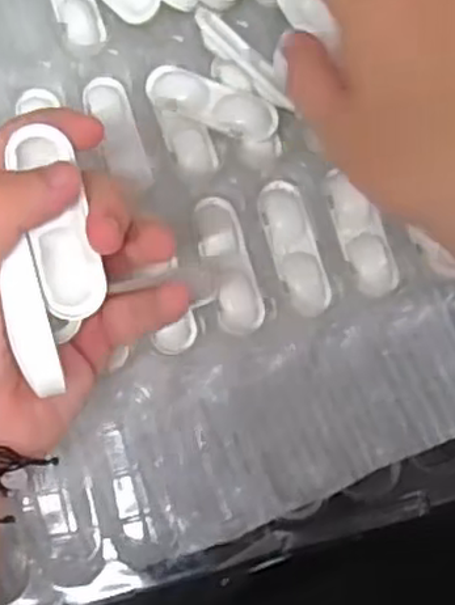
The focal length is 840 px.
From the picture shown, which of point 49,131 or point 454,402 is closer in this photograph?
point 49,131

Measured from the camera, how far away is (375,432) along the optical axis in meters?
0.37

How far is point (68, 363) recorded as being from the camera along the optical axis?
309 millimetres

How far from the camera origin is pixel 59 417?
304mm

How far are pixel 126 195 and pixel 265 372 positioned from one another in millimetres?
99

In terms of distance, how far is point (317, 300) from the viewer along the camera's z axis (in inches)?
14.49

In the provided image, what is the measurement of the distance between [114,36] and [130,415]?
178 millimetres

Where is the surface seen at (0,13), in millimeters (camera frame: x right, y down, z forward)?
(-106, -135, 389)

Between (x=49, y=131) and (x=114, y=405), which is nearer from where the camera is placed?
(x=49, y=131)

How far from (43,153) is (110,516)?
0.16 meters

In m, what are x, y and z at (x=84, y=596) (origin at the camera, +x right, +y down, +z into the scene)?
(-0.056, 0.115, 0.324)

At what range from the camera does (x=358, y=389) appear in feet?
1.20

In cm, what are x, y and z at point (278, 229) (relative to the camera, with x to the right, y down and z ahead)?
(2.3, -3.2, 37.5)

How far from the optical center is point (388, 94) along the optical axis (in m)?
0.27

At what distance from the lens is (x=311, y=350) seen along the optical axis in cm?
36.5

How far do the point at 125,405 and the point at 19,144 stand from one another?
130 millimetres

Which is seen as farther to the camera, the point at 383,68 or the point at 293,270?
the point at 293,270

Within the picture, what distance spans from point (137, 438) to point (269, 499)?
0.06 m

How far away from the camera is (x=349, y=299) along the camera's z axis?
36.9 cm

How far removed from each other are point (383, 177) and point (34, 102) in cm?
17.8

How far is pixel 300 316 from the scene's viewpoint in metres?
0.37
